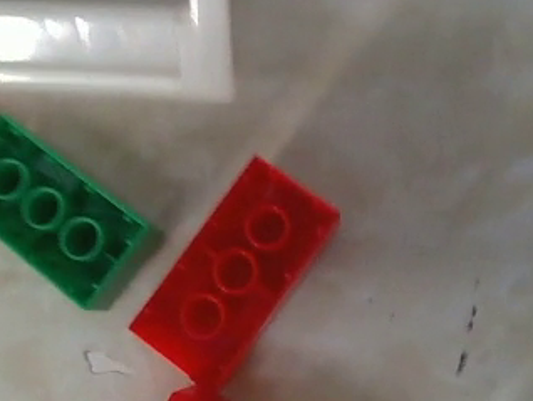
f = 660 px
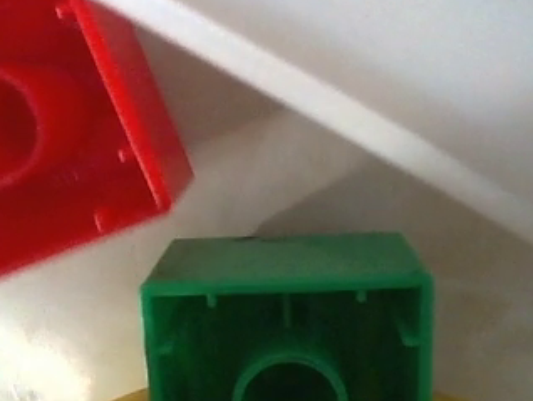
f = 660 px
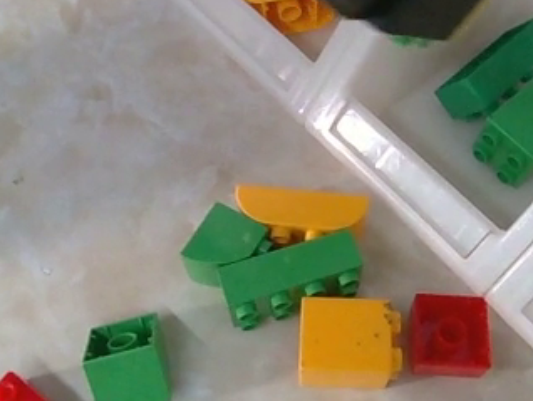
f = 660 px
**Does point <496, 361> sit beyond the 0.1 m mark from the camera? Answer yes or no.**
Yes.

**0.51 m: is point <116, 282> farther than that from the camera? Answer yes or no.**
No.

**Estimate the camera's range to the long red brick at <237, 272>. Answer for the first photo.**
0.20 m.

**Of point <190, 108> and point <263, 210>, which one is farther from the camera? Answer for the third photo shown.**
Point <190, 108>.

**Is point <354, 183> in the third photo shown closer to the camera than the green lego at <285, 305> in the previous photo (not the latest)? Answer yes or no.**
No.

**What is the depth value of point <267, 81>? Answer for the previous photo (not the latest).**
0.06 m.

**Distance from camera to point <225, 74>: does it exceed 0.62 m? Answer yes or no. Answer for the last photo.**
No.

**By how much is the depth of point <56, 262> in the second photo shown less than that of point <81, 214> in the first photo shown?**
0.11 m.

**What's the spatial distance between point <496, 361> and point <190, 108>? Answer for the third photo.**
0.21 m.

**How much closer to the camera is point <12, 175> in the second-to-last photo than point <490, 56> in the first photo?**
0.15 m.

